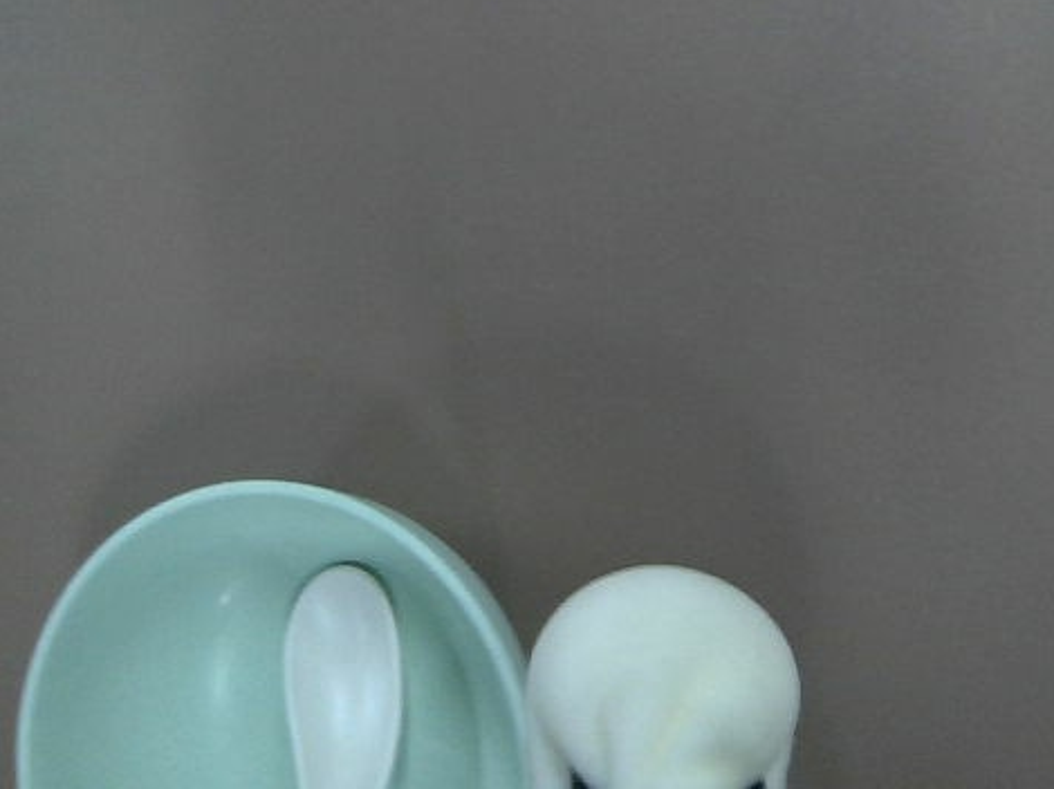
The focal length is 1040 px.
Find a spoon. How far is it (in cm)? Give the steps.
Pixel: (339, 644)
Edge pixels: (285, 676), (400, 676)
Size in pixels = 400 - 285 = 115 px
Physical size ≈ 3.4 cm
Depth = focal length · physical size / size in pixels = 1040 · 3.4 / 115 = 30.7 cm
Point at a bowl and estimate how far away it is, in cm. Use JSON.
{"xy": [155, 671], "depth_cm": 28.5}
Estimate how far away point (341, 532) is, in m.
0.273
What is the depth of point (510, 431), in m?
0.298
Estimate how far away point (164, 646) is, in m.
0.285
